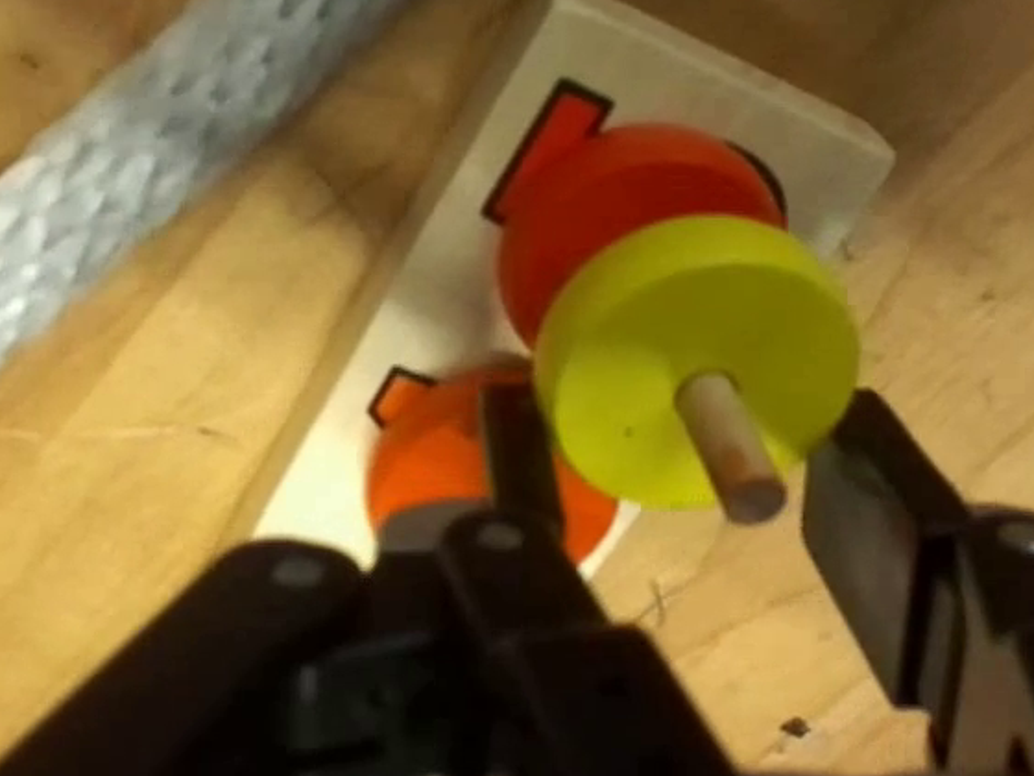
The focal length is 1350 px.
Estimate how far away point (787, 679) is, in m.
0.252
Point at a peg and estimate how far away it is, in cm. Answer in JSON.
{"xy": [728, 449], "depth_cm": 14.4}
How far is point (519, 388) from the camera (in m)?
0.161
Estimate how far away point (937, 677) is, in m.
0.135
